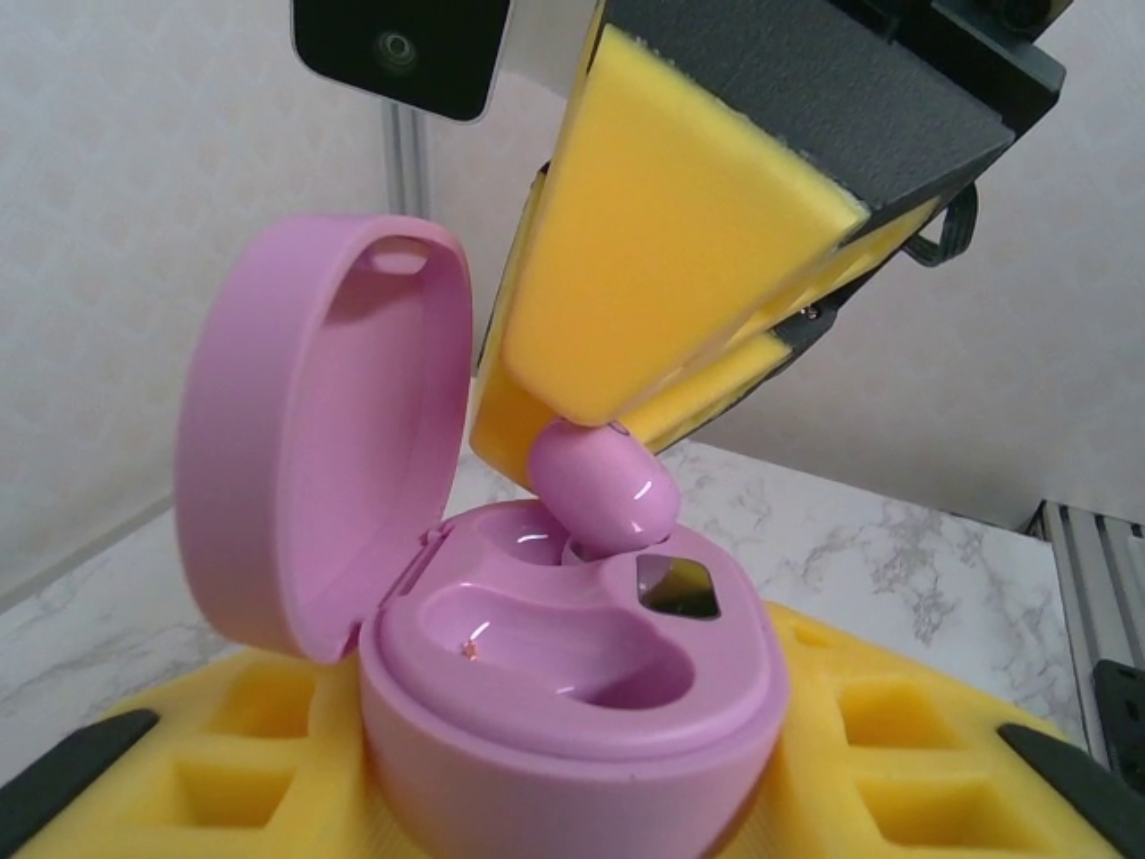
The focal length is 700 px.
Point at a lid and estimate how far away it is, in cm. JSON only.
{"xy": [324, 419], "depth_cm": 7.0}
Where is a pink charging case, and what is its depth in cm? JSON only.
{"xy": [562, 705], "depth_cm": 5.3}
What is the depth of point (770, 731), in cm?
5.5
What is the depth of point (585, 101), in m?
0.073
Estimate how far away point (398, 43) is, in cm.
14.5
